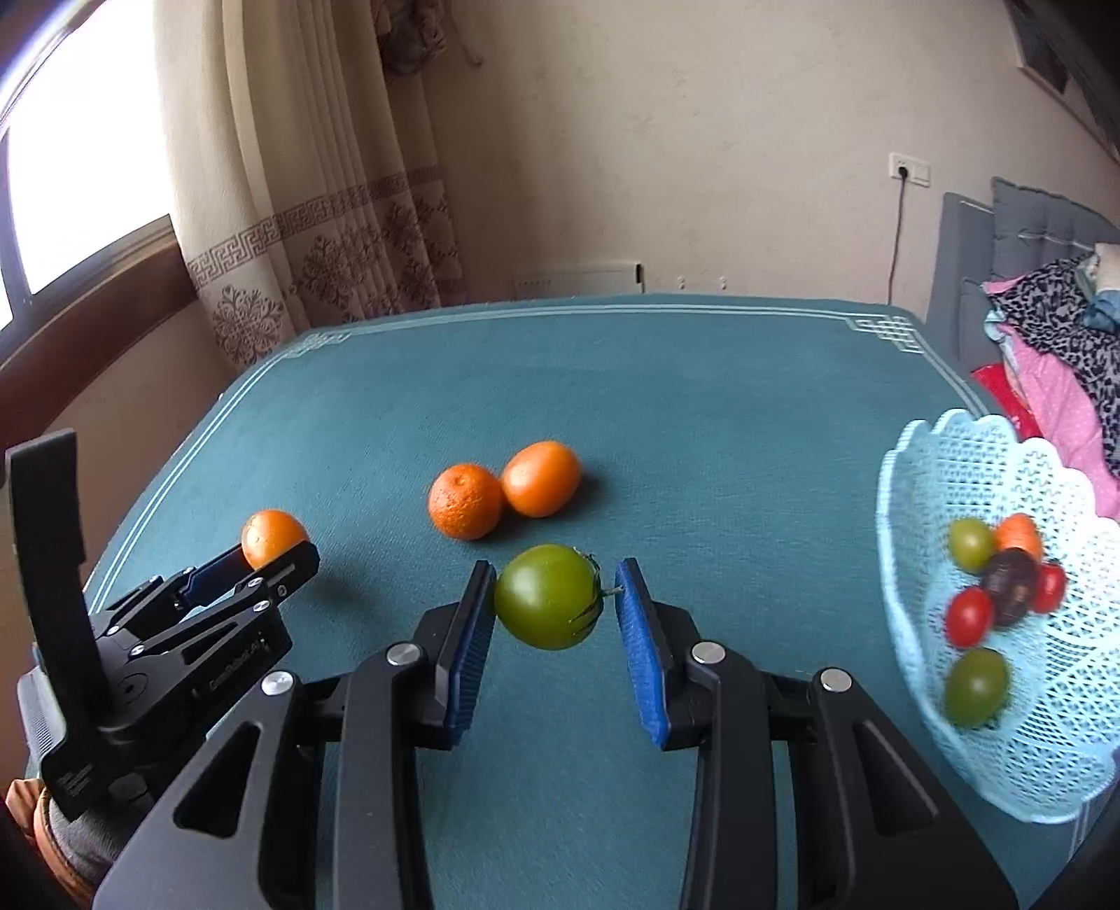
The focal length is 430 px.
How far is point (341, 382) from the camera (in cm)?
36.6
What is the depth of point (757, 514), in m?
0.208
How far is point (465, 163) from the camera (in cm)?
109.1
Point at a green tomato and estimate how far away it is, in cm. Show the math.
Pixel: (546, 595)
Endpoints: (523, 642), (575, 550)
Span in pixels = sqrt((575 - 523)^2 + (642 - 550)^2) = 106 px
True span: about 2.8 cm
Distance = focal length * true span / span in pixels = 430 * 2.8 / 106 = 11.4 cm
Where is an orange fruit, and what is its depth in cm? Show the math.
Pixel: (542, 475)
Endpoints: (512, 506), (570, 449)
Span in pixels = sqrt((570 - 512)^2 + (506 - 449)^2) = 81 px
True span: about 4.1 cm
Distance = focal length * true span / span in pixels = 430 * 4.1 / 81 = 21.8 cm
